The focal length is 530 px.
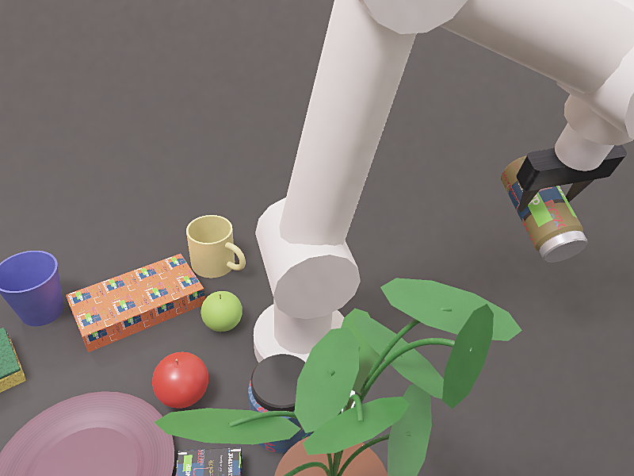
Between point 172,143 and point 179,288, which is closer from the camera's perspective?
point 179,288

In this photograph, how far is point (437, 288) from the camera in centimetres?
37.5

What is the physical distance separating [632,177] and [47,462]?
4.086ft

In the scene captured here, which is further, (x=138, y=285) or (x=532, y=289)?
(x=532, y=289)

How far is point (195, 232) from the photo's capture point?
2.952ft

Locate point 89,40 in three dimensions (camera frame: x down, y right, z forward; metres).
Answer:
(-0.610, -0.704, 1.639)

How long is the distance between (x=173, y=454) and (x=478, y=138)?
1003 mm

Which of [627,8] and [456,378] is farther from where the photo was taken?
[627,8]

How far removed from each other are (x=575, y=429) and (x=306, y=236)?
456 mm

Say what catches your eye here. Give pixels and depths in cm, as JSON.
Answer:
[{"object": "box", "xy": [135, 301], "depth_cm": 79.6}, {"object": "jar", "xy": [547, 218], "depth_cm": 69.5}, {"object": "mug", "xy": [215, 253], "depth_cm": 85.9}, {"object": "cup", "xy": [28, 275], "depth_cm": 81.1}]

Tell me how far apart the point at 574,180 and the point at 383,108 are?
0.300m

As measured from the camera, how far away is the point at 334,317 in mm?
793

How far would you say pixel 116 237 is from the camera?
95.7 centimetres

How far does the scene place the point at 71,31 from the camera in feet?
5.545

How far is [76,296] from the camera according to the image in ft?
2.617

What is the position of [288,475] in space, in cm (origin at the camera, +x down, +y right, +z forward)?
(17.8, -2.1, 39.6)

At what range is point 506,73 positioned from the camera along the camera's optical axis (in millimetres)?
1603

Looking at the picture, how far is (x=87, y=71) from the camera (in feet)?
4.841
